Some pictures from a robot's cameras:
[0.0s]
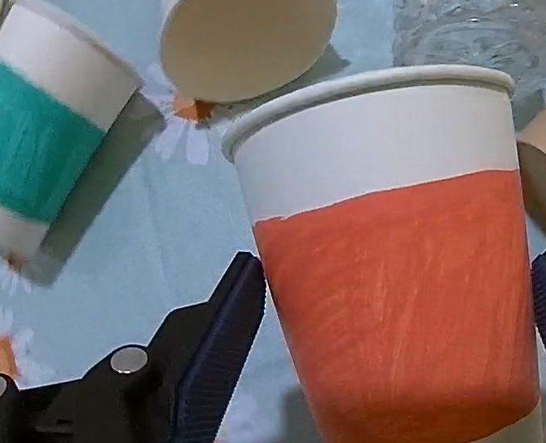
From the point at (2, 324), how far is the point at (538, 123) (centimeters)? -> 24.7 centimeters.
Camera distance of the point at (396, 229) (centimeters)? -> 9.3 centimeters.
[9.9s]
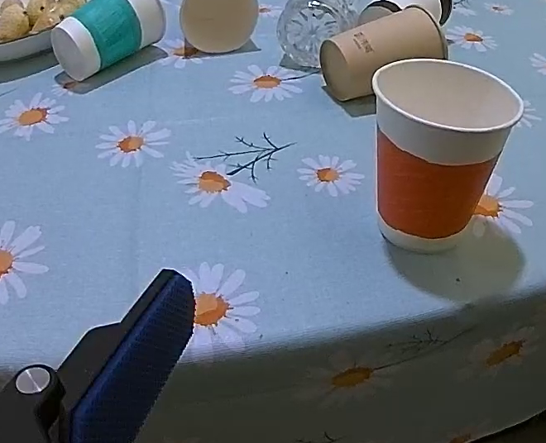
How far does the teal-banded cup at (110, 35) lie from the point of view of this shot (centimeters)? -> 40.4 centimeters.
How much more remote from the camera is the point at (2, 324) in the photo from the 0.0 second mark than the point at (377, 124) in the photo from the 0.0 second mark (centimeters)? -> 12.6 centimeters.
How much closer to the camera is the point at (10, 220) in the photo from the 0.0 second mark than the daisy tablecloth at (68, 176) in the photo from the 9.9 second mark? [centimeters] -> 14.6 centimeters.
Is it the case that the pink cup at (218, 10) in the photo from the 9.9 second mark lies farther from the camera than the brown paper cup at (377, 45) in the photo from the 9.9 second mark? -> Yes.
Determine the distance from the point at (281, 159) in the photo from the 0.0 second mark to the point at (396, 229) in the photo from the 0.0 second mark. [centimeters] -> 2.7 centimeters.
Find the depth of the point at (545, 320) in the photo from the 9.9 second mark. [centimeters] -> 28.3 centimeters.
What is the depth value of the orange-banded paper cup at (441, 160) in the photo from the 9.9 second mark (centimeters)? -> 22.9 centimeters.
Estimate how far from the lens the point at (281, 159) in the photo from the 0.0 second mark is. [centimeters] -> 10.2 centimeters.
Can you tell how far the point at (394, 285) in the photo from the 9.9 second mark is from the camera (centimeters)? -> 26.7 centimeters.
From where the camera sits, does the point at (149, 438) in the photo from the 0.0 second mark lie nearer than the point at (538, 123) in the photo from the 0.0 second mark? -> Yes.
